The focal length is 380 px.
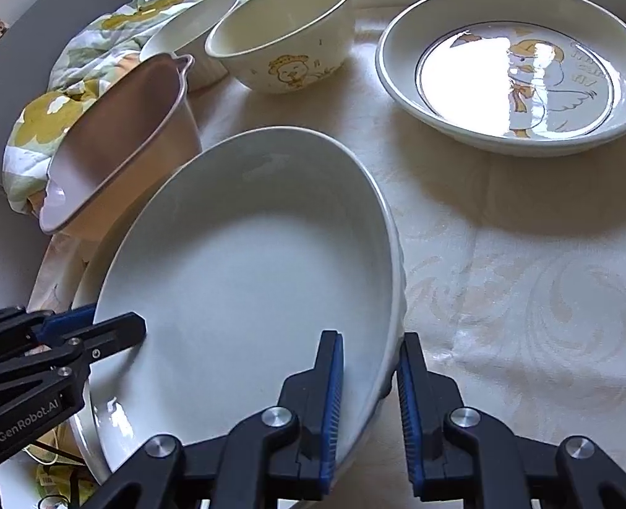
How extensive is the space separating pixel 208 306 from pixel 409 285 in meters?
0.097

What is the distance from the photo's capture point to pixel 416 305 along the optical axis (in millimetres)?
157

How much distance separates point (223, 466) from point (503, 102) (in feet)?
0.709

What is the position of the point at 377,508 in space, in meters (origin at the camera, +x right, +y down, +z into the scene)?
(0.022, 0.101, 0.126)

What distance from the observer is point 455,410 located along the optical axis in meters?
0.076

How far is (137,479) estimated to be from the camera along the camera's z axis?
61 millimetres

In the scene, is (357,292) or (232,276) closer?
(357,292)

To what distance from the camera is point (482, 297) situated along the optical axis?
0.147m

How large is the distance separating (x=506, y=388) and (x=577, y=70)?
0.198 metres

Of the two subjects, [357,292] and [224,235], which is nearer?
[357,292]

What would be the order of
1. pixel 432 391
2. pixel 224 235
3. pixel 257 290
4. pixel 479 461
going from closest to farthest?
pixel 479 461 → pixel 432 391 → pixel 257 290 → pixel 224 235

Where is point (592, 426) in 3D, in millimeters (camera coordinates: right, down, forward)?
(104, 68, 106)

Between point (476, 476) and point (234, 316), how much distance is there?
0.132m

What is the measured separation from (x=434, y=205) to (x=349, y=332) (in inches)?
3.14

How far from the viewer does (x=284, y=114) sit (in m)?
0.251

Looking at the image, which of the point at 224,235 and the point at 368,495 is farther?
the point at 224,235

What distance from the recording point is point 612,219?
135 mm

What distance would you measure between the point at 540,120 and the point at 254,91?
210mm

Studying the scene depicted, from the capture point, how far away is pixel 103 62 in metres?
0.875

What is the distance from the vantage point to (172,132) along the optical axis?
21.0 centimetres

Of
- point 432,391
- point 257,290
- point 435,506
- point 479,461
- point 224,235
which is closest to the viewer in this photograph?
point 479,461

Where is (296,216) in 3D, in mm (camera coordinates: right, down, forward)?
(-7, -17, 168)

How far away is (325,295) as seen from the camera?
0.148m
